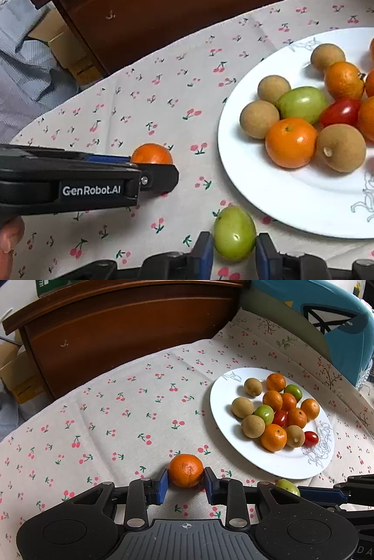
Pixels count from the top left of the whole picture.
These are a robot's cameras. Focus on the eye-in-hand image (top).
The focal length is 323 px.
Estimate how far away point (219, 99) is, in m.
0.290
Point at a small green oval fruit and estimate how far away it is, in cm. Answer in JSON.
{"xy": [234, 232], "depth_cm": 14.6}
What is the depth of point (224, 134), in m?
0.235
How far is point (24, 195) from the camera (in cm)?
11.0
